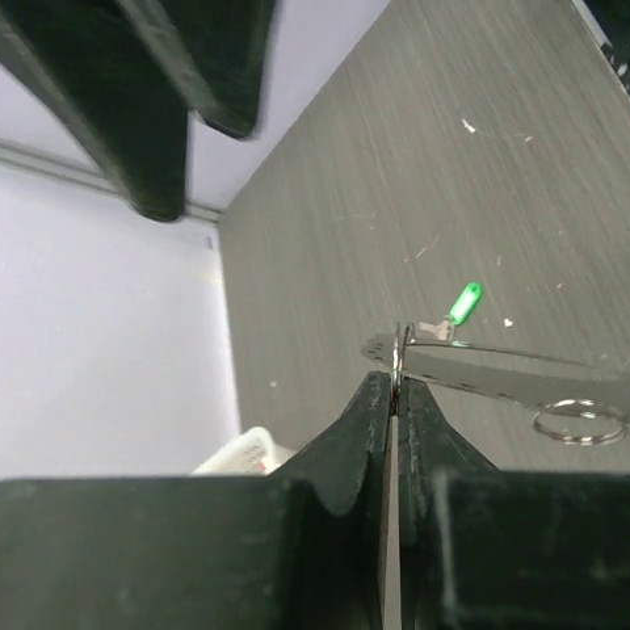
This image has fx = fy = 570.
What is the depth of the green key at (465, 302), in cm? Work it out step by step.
Actual size ≈ 4.9 cm
Endpoints: (452, 323), (478, 283)
Size in the image = √((478 - 452)² + (323 - 283)²) = 48 px
Depth = focal length × actual size / size in the image = 570 × 4.9 / 48 = 58.2 cm
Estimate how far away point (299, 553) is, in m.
0.041
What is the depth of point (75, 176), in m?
0.937
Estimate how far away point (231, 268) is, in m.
1.002
